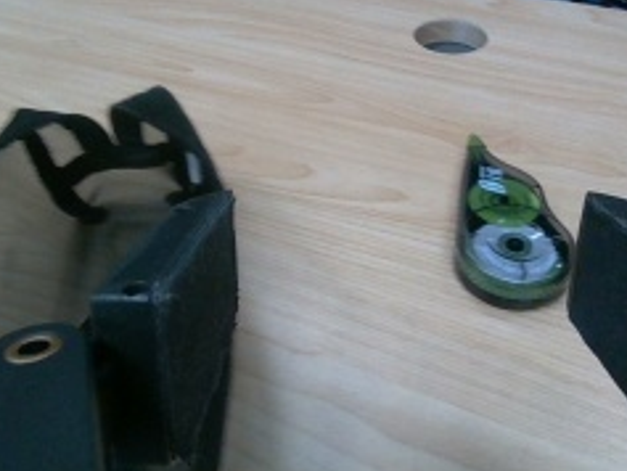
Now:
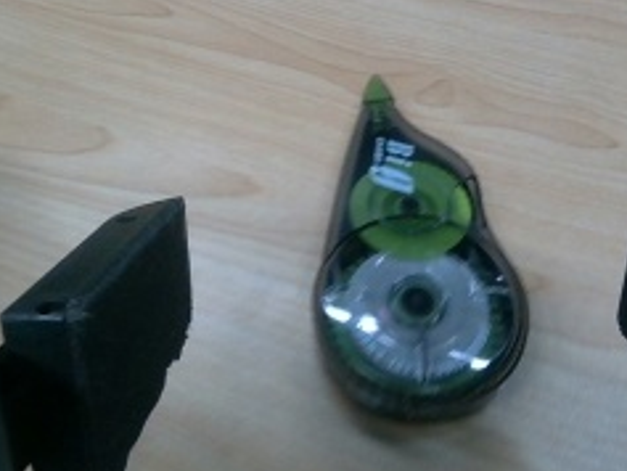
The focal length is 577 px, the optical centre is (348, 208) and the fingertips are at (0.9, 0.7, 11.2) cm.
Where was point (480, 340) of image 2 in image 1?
[551, 261]
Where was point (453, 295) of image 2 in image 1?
[534, 241]
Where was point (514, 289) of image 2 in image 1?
[568, 239]
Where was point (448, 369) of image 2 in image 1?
[535, 275]
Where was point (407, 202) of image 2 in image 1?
[502, 198]
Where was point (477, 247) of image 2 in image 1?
[545, 219]
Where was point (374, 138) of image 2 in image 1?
[477, 166]
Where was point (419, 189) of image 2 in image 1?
[508, 192]
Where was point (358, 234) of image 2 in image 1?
[476, 213]
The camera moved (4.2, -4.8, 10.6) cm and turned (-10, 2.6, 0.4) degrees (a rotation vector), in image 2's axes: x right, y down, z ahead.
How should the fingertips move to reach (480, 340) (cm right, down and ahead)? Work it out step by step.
In image 1: (551, 261)
Lens distortion: small
With the camera's turn undone = (551, 261) rotated by (10, -2.6, -0.4) degrees = (522, 159)
Disparity in y = 159 - 340 = -181 px
Pixels from centre = 159 - 208 = -49 px
Depth = (focal length · move down - pixels from centre · move ahead) / disparity = (577 · (-4.8) - (-49) · 10.6) / (-181) = (-2769.6 - (-519.4)) / (-181) = -2250.2 / (-181) = 12.4 cm
Right of the camera = (x - centre x) · depth / focal length = (480 - 348) · 12.4 / 577 = 2.8 cm
Down from the camera = (y - centre y) · depth / focal length = (340 - 208) · 12.4 / 577 = 2.8 cm
From the fingertips = (right, down, depth) - fingertips = (2.8, 2.8, 12.4) - (0.9, 0.7, 11.2) = (1.9, 2.1, 1.2) cm
Between the fingers? no
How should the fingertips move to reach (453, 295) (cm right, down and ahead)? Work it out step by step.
In image 1: (534, 241)
Lens distortion: small
With the camera's turn undone = (534, 241) rotated by (10, -2.6, -0.4) degrees = (506, 139)
Disparity in y = 139 - 295 = -156 px
Pixels from centre = 139 - 208 = -69 px
Depth = (focal length · move down - pixels from centre · move ahead) / disparity = (577 · (-4.8) - (-69) · 10.6) / (-156) = (-2769.6 - (-731.4)) / (-156) = -2038.2 / (-156) = 13.1 cm
Right of the camera = (x - centre x) · depth / focal length = (453 - 348) · 13.1 / 577 = 2.4 cm
Down from the camera = (y - centre y) · depth / focal length = (295 - 208) · 13.1 / 577 = 2.0 cm
From the fingertips = (right, down, depth) - fingertips = (2.4, 2.0, 13.1) - (0.9, 0.7, 11.2) = (1.5, 1.3, 1.9) cm
Between the fingers? no
